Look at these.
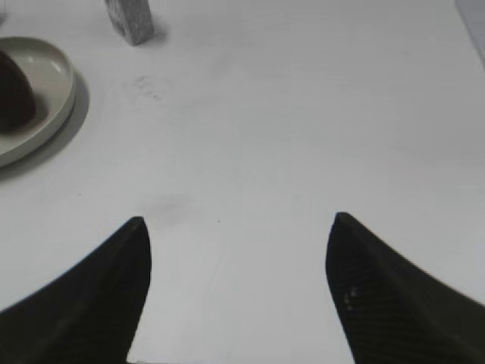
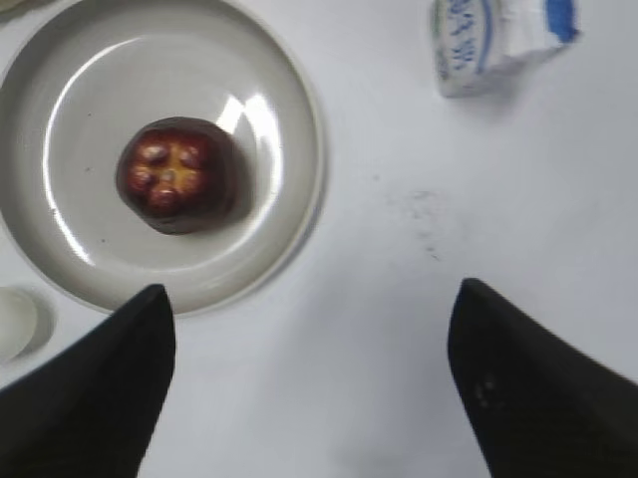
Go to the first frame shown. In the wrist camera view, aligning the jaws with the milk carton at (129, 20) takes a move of five inches left and two inches up.
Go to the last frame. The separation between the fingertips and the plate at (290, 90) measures eight inches.
